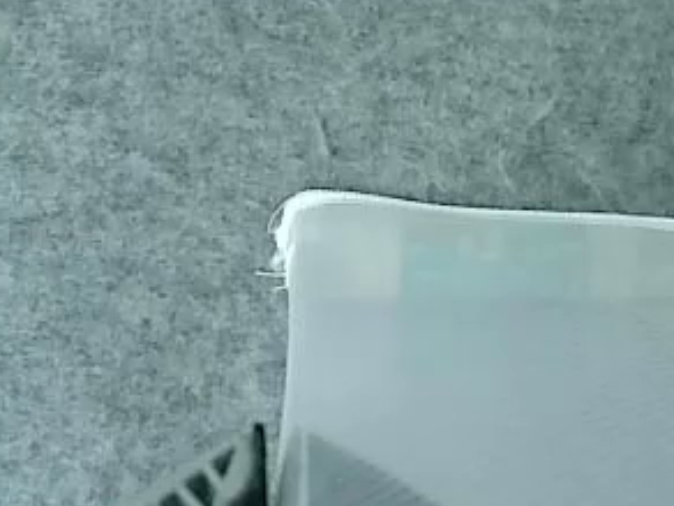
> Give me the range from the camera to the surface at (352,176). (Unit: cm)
30.7 cm.
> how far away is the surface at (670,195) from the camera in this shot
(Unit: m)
0.304 m.
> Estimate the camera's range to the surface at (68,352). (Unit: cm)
29.3 cm.
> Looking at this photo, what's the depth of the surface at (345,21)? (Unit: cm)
32.3 cm.
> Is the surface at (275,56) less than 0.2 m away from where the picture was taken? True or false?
False.
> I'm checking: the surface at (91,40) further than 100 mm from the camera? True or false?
True.
